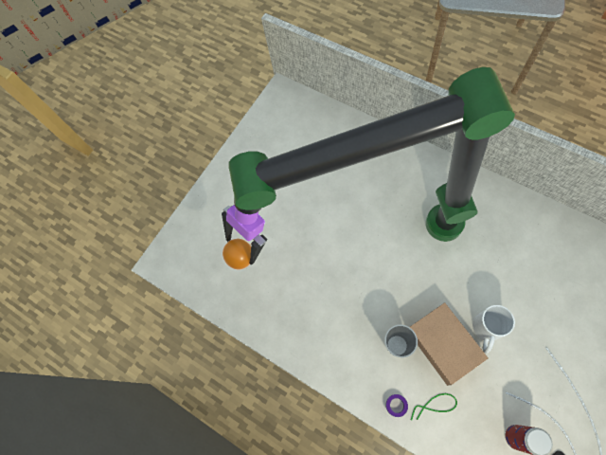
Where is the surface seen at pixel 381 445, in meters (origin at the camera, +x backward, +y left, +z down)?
(-1.657, -0.277, 0.770)

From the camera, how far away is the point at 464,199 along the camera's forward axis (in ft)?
3.314

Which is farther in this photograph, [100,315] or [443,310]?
[100,315]

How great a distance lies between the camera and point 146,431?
1.242 meters

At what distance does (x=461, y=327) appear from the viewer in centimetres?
109.1

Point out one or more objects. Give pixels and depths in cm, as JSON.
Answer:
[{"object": "cup", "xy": [401, 340], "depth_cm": 114.2}, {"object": "box", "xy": [448, 344], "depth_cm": 108.0}, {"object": "mug", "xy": [495, 323], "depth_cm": 113.5}]

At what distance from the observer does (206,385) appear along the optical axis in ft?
5.847

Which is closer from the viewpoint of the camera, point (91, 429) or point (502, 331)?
point (91, 429)

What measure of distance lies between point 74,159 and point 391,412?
1.850m

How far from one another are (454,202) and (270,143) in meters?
0.582

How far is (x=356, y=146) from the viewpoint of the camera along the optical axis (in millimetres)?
752

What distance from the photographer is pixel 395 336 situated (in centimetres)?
114.6

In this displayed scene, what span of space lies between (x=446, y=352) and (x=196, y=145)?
4.956 feet

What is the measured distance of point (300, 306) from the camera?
1.197 m

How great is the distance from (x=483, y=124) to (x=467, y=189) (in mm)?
282

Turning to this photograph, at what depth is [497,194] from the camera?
125.3cm

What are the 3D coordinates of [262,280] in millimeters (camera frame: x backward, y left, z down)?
(-1231, 106, 138)
